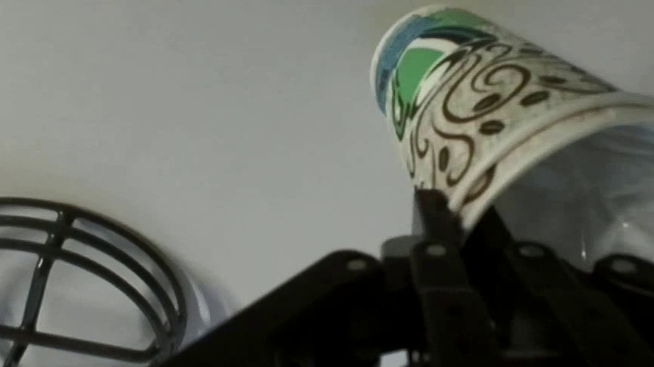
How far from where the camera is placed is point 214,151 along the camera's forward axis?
0.972 ft

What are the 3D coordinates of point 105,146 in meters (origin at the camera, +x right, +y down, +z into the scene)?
(-0.114, -0.019, 0.292)

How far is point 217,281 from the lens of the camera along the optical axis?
1.145 ft

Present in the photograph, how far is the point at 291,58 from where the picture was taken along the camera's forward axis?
0.881ft

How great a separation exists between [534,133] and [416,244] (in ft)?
0.144

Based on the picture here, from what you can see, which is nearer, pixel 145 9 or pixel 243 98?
pixel 145 9

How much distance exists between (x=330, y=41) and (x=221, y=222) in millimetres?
125

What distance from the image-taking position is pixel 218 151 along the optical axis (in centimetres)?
29.6

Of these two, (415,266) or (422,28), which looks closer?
(415,266)

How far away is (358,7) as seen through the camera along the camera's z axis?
0.840ft

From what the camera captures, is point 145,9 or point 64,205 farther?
point 64,205

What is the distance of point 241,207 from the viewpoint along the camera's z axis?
31.8 cm

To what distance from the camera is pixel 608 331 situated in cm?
9.2

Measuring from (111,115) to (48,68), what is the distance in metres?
0.035

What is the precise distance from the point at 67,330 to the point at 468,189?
0.312 m

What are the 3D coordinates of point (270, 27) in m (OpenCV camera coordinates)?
(-0.026, -0.073, 0.260)

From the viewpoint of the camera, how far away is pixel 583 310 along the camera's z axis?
0.098 m

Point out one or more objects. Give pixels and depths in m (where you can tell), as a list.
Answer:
- brown-swirled white paper cup [499,91]: 0.164 m
- round black wire stand [22,334]
